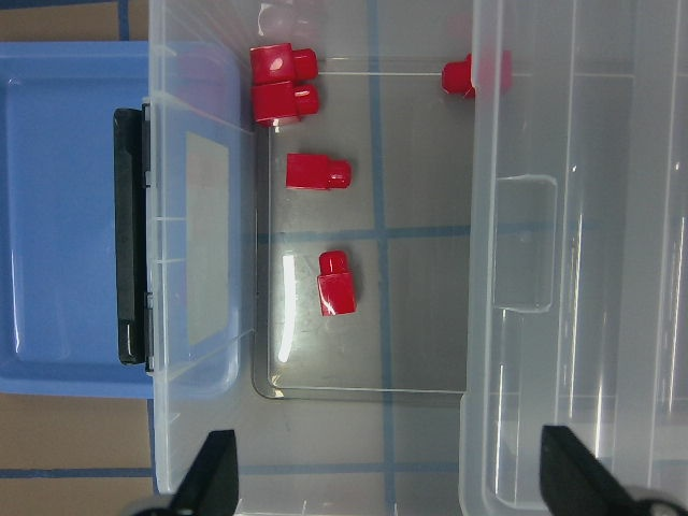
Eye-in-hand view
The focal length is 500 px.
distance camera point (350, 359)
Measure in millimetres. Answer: about 493 millimetres
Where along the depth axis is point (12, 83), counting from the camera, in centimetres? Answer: about 47.0 centimetres
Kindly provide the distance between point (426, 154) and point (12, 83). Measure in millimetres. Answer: about 393 millimetres
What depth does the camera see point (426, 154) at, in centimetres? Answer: about 46.0 centimetres
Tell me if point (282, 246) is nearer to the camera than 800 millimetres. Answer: yes
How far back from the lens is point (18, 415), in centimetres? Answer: about 51.8 centimetres
